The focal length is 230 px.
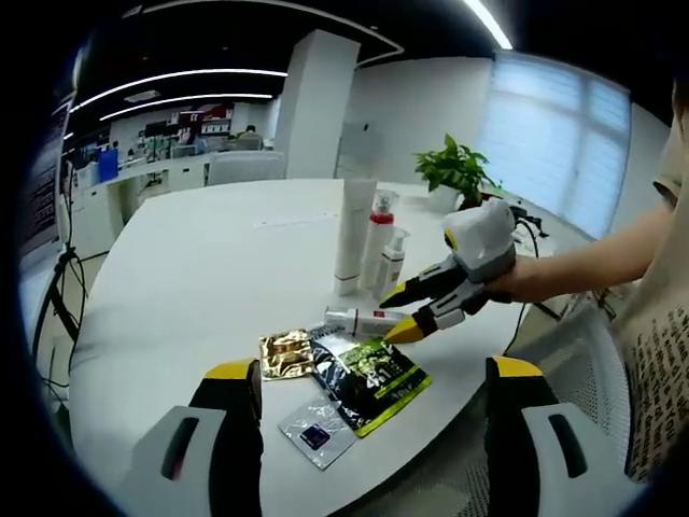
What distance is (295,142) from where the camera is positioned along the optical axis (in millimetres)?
2374

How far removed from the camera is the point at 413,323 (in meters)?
0.248

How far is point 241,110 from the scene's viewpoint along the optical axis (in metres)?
4.498

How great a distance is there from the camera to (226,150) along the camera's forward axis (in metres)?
2.761

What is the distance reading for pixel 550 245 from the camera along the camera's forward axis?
104.8 cm

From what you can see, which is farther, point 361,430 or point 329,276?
point 329,276

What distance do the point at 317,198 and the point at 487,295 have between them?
28.97 inches

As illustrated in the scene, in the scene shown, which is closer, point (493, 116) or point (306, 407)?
point (306, 407)

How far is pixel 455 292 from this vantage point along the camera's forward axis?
241 mm

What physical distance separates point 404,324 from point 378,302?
0.392 ft

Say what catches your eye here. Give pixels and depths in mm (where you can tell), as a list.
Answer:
- clear sachet [318, 432]
- tall white tube [351, 237]: 319 mm
- red collar [381, 219]: 344 mm
- small white bottle [392, 266]: 332 mm
- gold sachet [283, 354]: 239 mm
- round white counter [194, 269]: 336 mm

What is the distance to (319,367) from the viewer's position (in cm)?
23.7

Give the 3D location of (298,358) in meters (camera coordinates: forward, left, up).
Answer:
(0.239, 0.078, -0.108)

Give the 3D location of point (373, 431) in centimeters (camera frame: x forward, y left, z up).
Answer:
(18.3, -0.7, -16.6)

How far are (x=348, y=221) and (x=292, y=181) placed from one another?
2.948 ft

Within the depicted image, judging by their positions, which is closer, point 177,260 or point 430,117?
point 177,260

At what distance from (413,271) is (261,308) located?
1.026 ft

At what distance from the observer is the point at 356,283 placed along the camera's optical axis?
0.376 m
